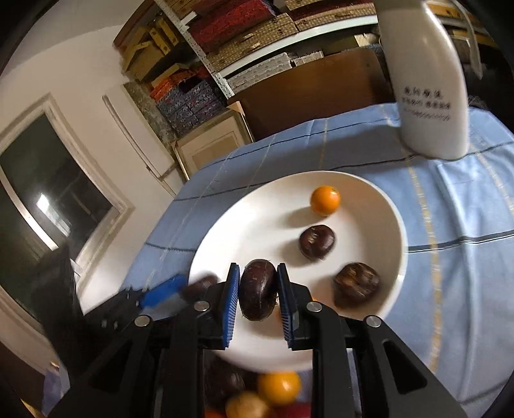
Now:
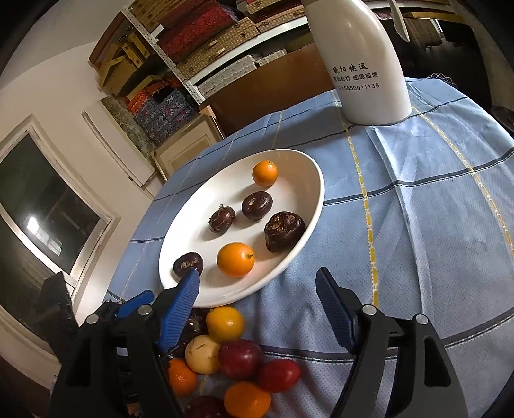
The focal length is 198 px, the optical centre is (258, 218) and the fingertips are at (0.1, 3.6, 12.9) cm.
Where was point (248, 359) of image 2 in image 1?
out of view
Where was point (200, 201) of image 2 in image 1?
[239, 217]
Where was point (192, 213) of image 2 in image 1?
[229, 230]
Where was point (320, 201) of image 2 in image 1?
[403, 257]
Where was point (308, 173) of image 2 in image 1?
[379, 211]
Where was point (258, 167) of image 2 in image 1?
[318, 192]
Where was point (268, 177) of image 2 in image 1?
[329, 207]
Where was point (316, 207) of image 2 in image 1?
[399, 266]
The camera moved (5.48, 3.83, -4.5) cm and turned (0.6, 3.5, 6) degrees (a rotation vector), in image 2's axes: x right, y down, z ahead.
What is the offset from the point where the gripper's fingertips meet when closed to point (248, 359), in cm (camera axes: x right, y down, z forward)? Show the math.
In image 1: out of view, so can't triangulate
Estimated depth ≈ 12.1 cm
Right of the camera ≈ -0.8 cm
Down from the camera ≈ 10.6 cm
From the fingertips = (right, down, depth) − fingertips = (-0.8, 10.6, 12.1) − (0.1, 3.6, 12.9) = (-0.9, 7.0, -0.8) cm
If I closed now, would that point be between the fingertips? no
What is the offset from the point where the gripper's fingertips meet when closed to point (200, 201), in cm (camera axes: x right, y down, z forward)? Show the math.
In image 1: (239, 217)
Lens distortion: small
Without the rotation = (239, 217) rotated by (-0.6, -3.5, -6) degrees = (227, 222)
Shift in x = 227 − 200 = 27 px
Pixels from centre = 227 − 258 = -31 px
Depth = (focal length × move right − pixels from centre × move ahead) ÷ shift = (198 × 5.48 − (-31) × (-4.5)) ÷ 27 = (1085.04 − 139.5) ÷ 27 = 945.54 ÷ 27 = 35.0 cm
Right of the camera ≈ -10.5 cm
Down from the camera ≈ -3.3 cm
From the fingertips = (right, down, depth) − fingertips = (-10.5, -3.3, 35.0) − (0.1, 3.6, 12.9) = (-10.6, -6.9, 22.1) cm
If I closed now, would that point be between the fingertips? no
